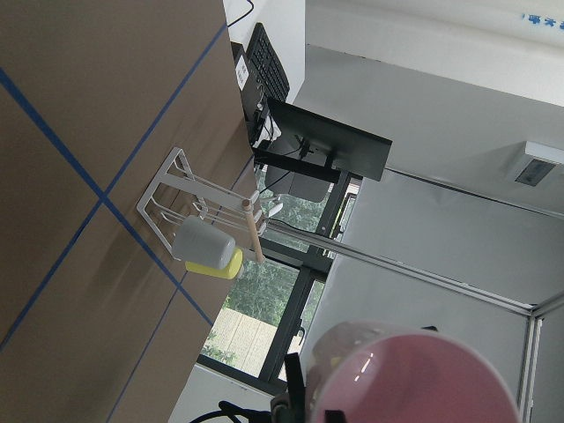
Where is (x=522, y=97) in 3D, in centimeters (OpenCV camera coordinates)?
(122.2, -59.4, 208.2)

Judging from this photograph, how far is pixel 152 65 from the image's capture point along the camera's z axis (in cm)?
58.6

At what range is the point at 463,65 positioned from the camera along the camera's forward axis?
7.114ft

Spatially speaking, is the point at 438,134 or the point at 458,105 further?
the point at 438,134

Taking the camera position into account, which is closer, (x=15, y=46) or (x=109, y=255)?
(x=15, y=46)

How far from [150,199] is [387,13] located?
84.28 inches

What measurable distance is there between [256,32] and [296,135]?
298mm

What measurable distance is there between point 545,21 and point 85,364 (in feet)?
8.178

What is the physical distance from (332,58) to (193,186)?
191.2 centimetres

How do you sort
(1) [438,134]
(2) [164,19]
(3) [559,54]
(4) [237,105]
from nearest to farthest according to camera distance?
(2) [164,19] < (4) [237,105] < (3) [559,54] < (1) [438,134]

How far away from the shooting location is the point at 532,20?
2.081 metres

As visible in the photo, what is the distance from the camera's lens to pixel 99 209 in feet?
1.882

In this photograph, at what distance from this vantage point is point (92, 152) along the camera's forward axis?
526 mm

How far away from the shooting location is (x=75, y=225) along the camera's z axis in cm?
53.9

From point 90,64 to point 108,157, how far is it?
0.421 ft

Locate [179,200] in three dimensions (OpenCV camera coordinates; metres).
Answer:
(-0.200, -0.026, 0.797)

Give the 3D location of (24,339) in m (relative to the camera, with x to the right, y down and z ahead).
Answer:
(-0.325, 0.159, 0.514)

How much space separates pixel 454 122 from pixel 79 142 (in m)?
2.317

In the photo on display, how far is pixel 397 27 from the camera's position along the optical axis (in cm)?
228.8

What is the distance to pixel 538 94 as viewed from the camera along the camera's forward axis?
6.791ft

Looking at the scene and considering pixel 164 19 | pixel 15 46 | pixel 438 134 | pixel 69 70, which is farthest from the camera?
pixel 438 134

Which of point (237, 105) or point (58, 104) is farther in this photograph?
point (237, 105)

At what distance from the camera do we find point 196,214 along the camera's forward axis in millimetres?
888
